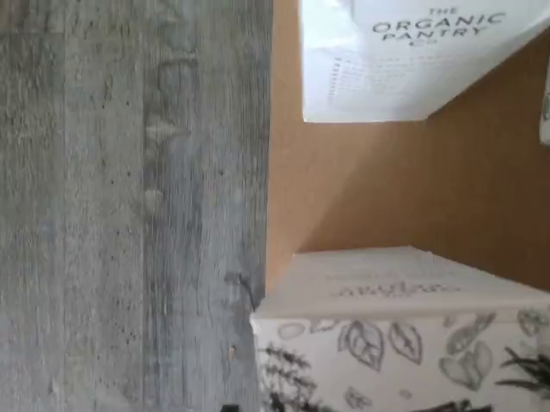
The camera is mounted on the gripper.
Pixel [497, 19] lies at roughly 4.8 in from the camera.
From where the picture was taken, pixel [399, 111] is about 9.8 in away.
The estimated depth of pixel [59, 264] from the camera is 14.3 in.
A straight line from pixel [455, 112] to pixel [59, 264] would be 10.9 in long.
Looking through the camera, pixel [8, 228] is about 14.4 in away.
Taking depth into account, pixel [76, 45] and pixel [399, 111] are 9.3 in apart.
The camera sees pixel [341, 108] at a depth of 9.6 in.
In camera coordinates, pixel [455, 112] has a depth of 11.2 in.
